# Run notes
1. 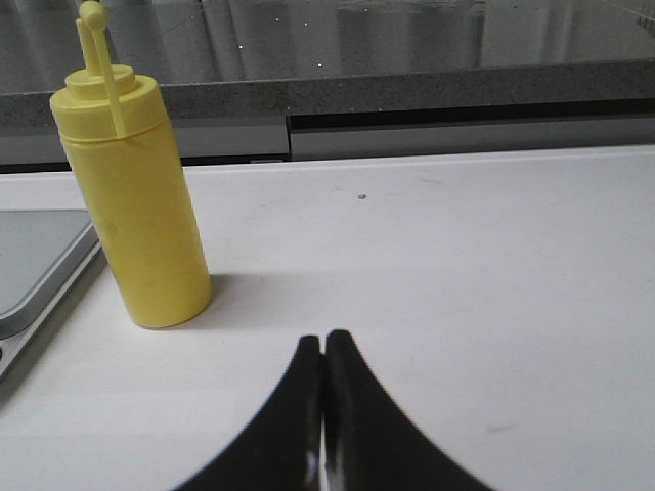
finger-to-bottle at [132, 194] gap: 22 cm
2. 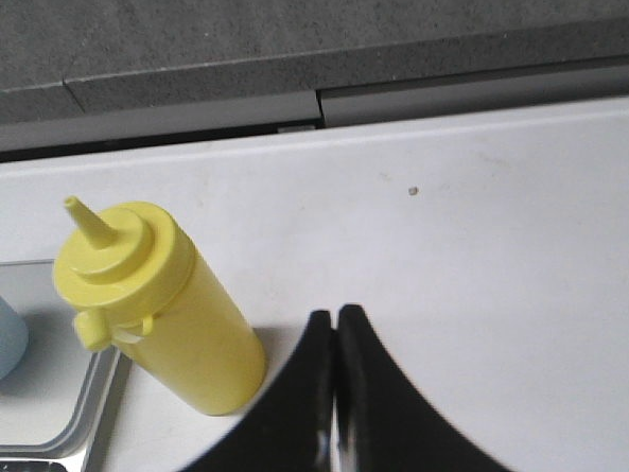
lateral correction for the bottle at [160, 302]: left
